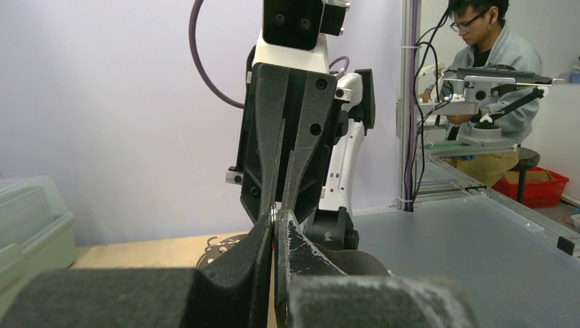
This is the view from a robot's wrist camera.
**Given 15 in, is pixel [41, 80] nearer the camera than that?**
Nope.

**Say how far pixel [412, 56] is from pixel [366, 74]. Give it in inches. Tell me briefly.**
Straight-line distance, pixel [412, 56] to pixel [366, 74]: 9.0 in.

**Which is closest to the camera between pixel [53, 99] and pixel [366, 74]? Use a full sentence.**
When pixel [53, 99] and pixel [366, 74] are compared by distance to the camera, the closer is pixel [366, 74].

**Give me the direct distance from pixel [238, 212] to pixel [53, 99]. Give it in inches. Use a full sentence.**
The estimated distance from pixel [53, 99] to pixel [238, 212] is 20.3 in.

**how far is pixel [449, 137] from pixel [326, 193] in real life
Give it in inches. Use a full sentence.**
Between pixel [326, 193] and pixel [449, 137], the distance is 43.0 in.

